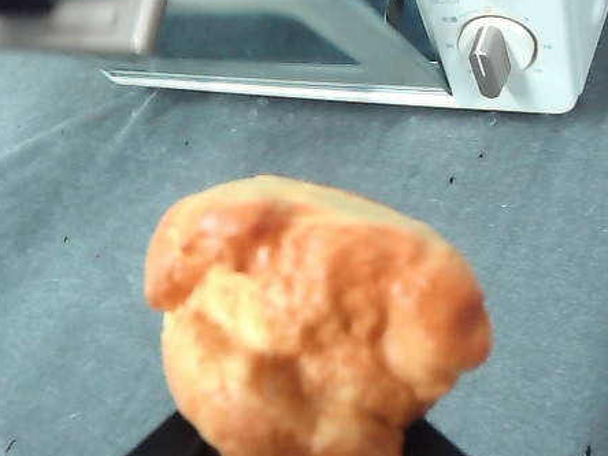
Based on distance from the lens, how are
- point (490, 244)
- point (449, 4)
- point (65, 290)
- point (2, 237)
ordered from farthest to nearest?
point (2, 237) > point (65, 290) > point (490, 244) > point (449, 4)

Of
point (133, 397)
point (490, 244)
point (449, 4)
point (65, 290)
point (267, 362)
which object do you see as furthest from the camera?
point (65, 290)

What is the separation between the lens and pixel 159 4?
206 mm

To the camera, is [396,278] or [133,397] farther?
[133,397]

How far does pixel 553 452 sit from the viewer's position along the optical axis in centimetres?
27.9

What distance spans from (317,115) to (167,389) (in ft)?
0.696

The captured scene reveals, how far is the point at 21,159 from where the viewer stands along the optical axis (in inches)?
22.44

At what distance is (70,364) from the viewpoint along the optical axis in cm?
42.3

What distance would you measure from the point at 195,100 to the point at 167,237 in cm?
43.8

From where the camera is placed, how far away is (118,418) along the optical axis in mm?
386

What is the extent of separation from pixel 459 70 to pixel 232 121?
203 mm

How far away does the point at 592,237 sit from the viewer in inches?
12.53

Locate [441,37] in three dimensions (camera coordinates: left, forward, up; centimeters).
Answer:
(-6.8, 30.8, 9.4)

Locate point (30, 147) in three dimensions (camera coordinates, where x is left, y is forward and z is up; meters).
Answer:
(0.253, 0.572, 0.075)

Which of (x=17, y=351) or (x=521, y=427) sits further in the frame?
(x=17, y=351)

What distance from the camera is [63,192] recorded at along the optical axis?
1.706ft

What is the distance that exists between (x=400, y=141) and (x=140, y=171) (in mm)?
214

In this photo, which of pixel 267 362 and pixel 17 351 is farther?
pixel 17 351

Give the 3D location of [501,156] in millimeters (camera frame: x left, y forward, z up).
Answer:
(-114, 362, 41)

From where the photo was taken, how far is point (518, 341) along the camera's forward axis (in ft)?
1.013

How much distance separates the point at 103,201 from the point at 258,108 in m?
0.145

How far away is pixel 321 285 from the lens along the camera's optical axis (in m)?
0.080

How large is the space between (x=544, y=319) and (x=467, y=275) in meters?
0.245
